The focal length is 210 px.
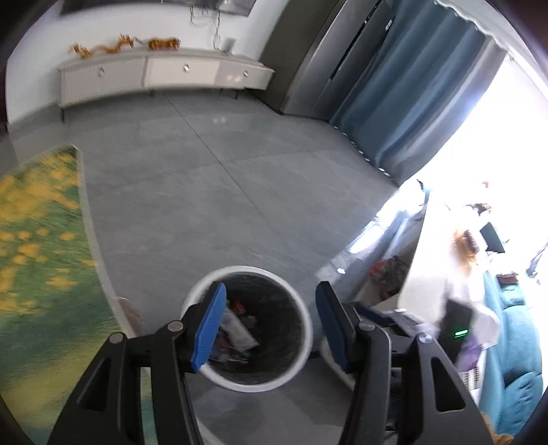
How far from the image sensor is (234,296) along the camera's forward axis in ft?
1.603

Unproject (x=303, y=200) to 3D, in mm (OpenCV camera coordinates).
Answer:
(171, -159, 1104)

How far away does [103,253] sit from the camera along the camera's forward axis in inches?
20.75

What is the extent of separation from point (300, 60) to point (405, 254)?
174.8 cm

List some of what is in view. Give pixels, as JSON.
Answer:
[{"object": "teal sofa", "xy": [507, 359]}]

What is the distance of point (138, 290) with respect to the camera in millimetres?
524

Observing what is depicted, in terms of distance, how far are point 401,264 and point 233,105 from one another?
5.569 ft

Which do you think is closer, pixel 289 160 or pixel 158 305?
pixel 158 305

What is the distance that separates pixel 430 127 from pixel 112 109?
2697 millimetres

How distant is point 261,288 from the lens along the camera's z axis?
17.88 inches

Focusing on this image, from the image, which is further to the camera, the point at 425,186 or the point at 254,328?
the point at 425,186

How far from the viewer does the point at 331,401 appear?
1.732 ft

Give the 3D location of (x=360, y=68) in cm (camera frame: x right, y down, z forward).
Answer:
(99.0, -179.4, 165.7)

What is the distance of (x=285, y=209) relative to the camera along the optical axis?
3.288 feet

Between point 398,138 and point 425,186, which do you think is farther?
point 425,186

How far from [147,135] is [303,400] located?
1.405m

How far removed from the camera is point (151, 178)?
0.788 meters

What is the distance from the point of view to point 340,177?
58.11 inches
